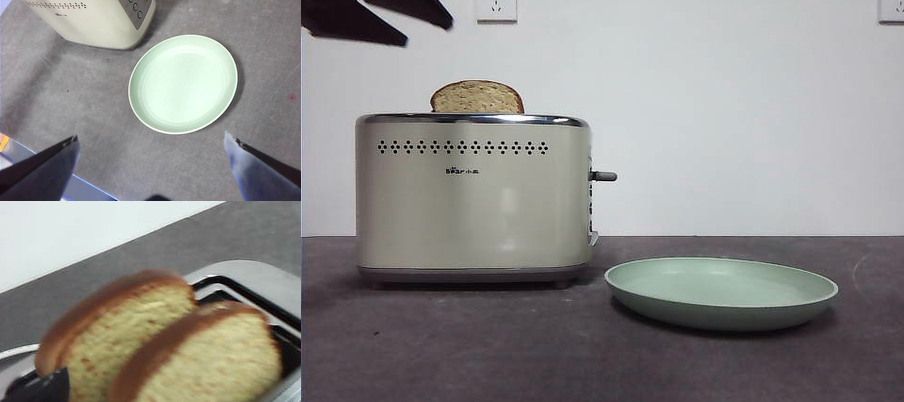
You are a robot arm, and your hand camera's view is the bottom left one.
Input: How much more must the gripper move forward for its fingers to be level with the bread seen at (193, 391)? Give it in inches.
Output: Roughly 2.4 in.
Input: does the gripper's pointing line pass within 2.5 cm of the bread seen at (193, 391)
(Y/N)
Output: N.
